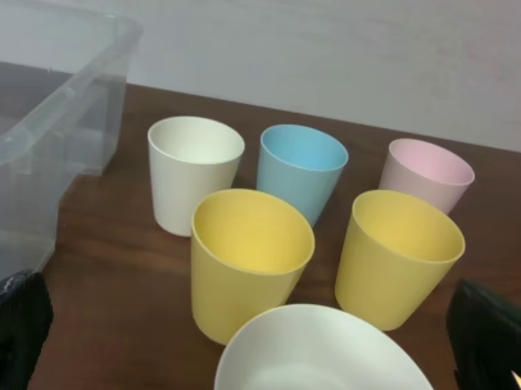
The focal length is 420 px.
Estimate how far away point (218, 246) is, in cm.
29.3
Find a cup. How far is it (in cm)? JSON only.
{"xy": [416, 234], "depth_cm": 31.4}
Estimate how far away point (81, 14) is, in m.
0.371
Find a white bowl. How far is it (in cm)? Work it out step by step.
Pixel: (307, 347)
Opposite edges: (226, 347), (398, 347)
Span in pixels = 398 − 226 = 172 px
Real span ≈ 10.0 cm
Distance = focal length × real span / span in pixels = 420 × 10.0 / 172 = 24.4 cm
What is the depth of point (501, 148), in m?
0.642
